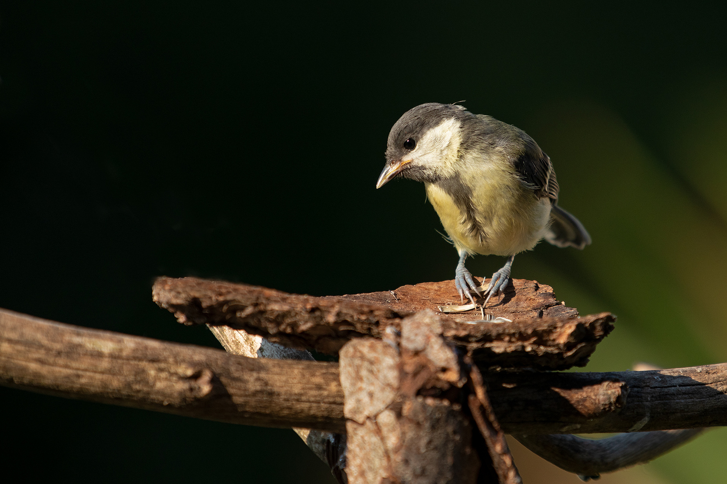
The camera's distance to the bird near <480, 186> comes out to 0.385 m.
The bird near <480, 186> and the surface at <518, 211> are 0.024 m apart.
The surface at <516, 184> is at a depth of 0.391 m.
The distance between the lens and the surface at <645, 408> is 0.284 m.
